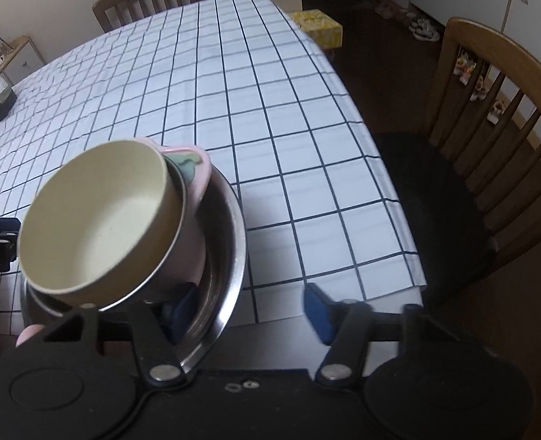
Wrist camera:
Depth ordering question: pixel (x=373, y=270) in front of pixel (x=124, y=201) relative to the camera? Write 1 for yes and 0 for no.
0
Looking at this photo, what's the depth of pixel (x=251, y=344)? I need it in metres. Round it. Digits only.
0.19
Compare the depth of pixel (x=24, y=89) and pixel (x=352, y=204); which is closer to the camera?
pixel (x=352, y=204)
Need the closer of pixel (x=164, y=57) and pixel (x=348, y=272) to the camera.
pixel (x=348, y=272)
